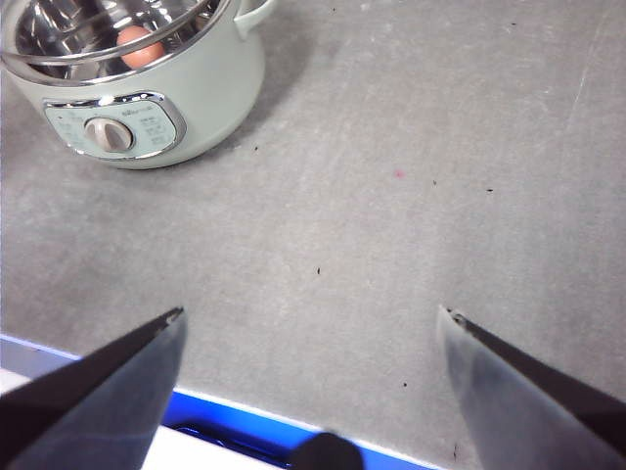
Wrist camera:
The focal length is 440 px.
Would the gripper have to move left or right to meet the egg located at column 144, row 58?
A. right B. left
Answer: B
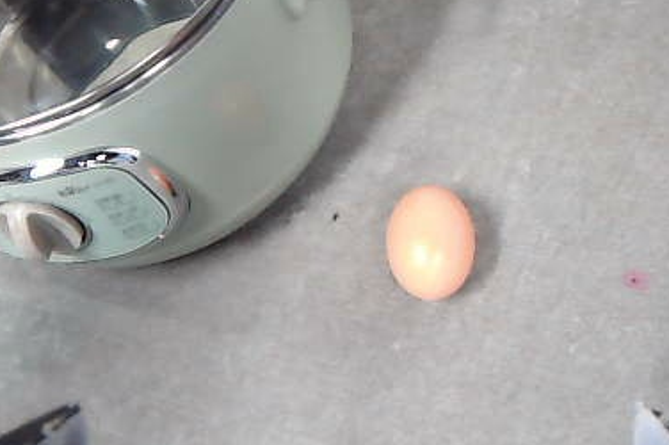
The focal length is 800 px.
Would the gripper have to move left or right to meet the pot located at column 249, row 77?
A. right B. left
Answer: B
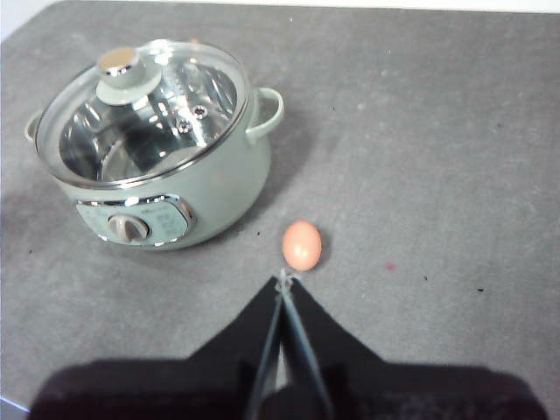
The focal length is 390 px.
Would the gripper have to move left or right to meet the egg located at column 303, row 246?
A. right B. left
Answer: A
